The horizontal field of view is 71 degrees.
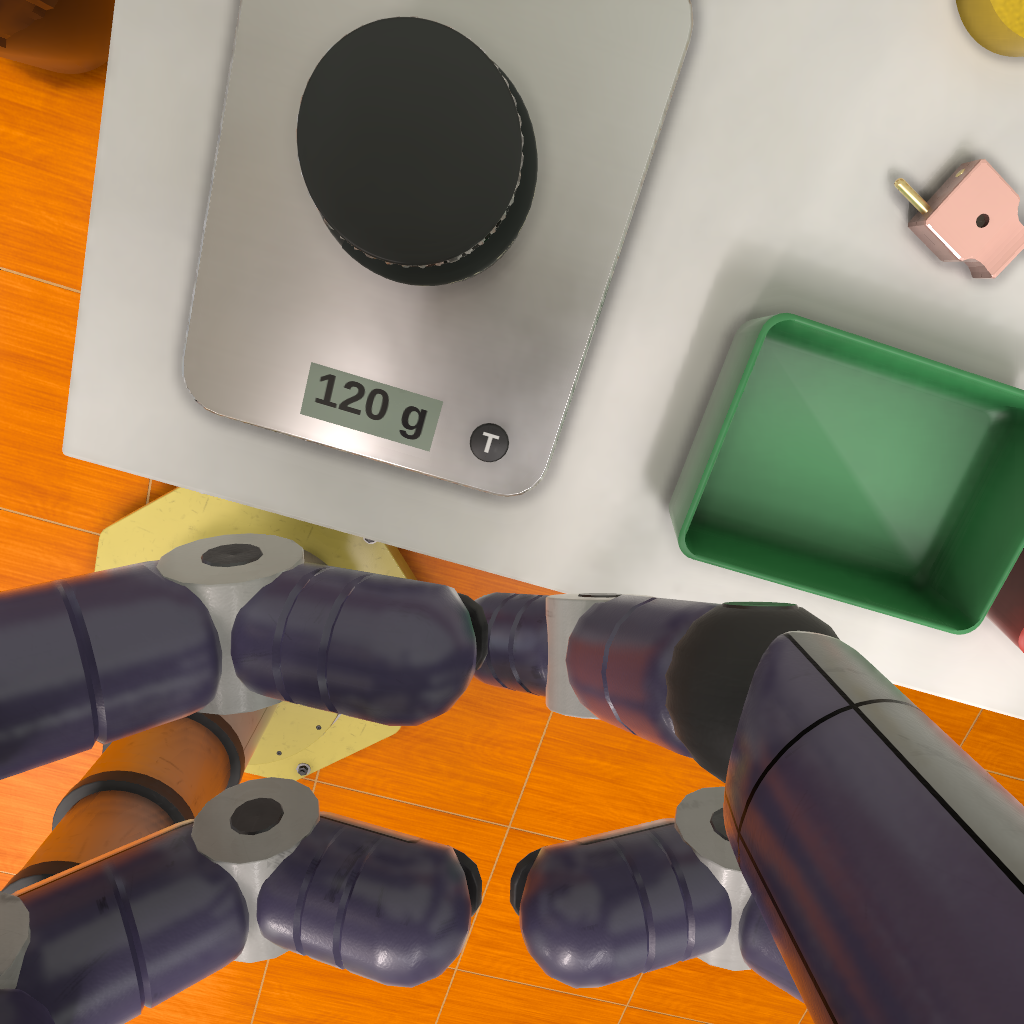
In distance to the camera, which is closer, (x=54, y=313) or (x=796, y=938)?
(x=796, y=938)

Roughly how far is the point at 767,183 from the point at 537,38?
0.114 m

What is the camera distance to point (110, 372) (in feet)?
1.097

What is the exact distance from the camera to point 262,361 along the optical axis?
31.6cm

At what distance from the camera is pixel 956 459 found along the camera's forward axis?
0.351m

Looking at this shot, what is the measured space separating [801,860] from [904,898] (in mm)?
12

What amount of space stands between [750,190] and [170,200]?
9.92 inches

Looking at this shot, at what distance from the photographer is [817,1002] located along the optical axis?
0.069 meters

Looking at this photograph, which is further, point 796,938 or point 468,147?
point 468,147

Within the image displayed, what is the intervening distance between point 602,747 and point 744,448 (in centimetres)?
113.1

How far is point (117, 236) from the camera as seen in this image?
1.037 feet

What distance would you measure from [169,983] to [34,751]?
0.057m

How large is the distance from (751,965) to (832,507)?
25.8 cm

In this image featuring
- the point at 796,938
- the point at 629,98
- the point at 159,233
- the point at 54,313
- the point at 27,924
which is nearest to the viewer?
the point at 796,938

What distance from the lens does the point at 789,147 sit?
0.309 metres

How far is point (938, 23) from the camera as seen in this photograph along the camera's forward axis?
11.65 inches

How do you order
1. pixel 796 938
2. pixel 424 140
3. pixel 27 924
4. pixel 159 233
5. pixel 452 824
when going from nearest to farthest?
pixel 796 938 → pixel 27 924 → pixel 424 140 → pixel 159 233 → pixel 452 824

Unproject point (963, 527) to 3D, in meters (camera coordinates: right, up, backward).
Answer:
(0.221, -0.008, -0.352)

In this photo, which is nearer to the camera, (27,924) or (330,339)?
(27,924)

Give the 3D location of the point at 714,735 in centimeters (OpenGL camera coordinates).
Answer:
(3.1, -3.4, -10.9)

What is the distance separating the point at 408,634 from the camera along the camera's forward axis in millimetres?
117

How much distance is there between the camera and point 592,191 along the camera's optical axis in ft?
0.974

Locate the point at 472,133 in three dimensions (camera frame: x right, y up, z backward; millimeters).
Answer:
(-12, 116, -221)
